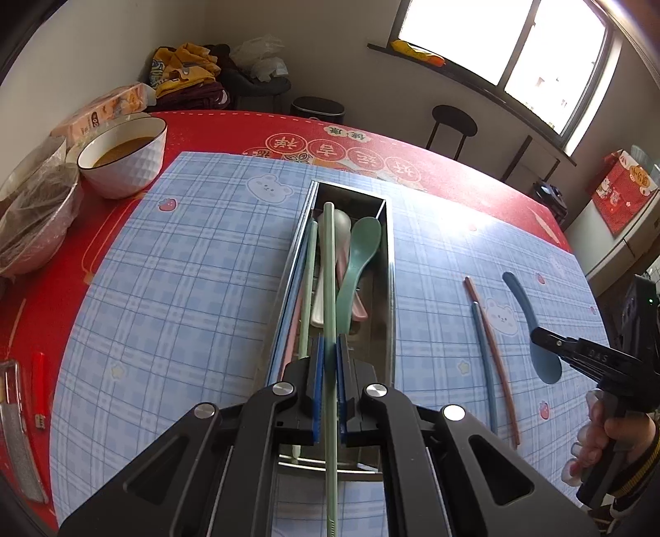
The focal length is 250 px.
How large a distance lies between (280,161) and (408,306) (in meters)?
0.280

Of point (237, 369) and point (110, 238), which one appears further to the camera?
point (110, 238)

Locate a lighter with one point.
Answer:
(39,390)

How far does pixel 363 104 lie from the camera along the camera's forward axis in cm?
100.4

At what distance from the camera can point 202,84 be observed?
513 mm

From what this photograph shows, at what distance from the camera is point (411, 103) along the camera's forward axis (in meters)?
0.976

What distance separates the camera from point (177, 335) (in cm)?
18.8

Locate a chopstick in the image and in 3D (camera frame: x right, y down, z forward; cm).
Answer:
[307,285], at (-1.8, 0.9, 23.0)

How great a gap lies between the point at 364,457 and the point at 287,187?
317mm

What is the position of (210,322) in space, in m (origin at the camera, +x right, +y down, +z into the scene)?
(-0.102, 0.042, 0.202)

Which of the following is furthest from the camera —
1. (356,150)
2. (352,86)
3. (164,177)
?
(352,86)

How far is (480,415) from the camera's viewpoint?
0.640 ft

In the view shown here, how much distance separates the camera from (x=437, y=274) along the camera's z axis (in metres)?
0.291

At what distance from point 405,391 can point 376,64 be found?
1.228m

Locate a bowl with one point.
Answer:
(128, 161)

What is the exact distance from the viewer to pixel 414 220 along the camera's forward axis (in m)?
0.341

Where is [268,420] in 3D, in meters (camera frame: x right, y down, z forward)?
(-0.017, 0.042, 0.064)

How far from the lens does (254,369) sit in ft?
0.620

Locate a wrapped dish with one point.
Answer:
(37, 219)

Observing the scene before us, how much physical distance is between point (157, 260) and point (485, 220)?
512mm

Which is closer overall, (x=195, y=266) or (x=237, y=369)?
(x=237, y=369)
